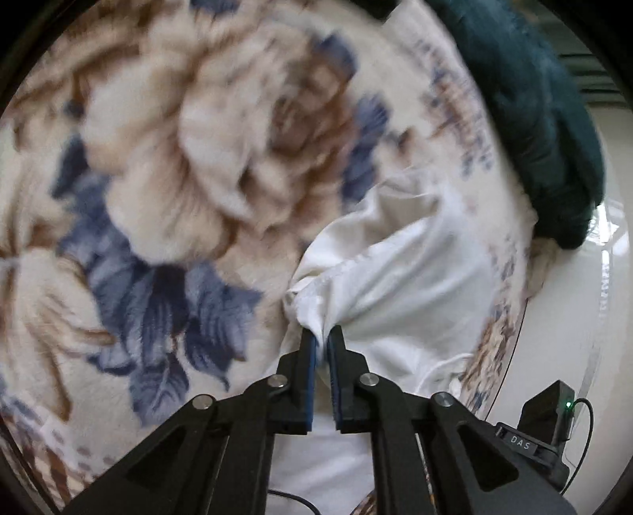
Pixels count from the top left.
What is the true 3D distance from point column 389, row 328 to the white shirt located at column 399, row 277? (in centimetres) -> 3.4
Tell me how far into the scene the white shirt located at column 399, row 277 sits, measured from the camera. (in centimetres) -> 13.5
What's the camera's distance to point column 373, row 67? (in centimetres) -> 16.4
